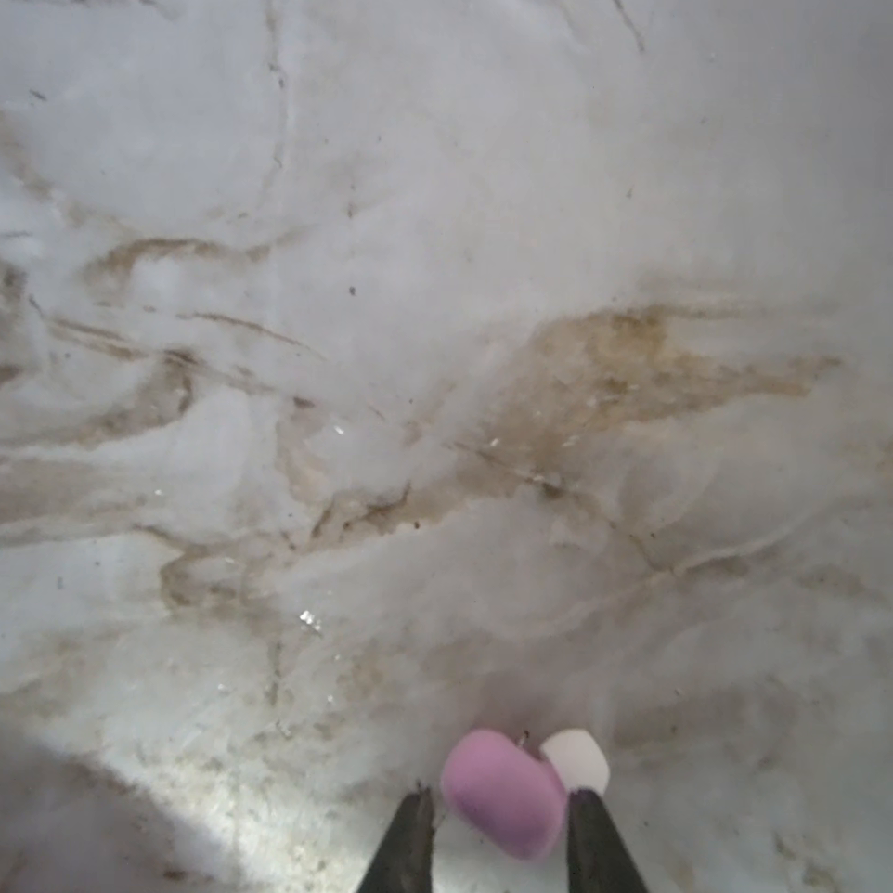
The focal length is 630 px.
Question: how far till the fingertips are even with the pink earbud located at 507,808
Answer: approximately 0.6 centimeters

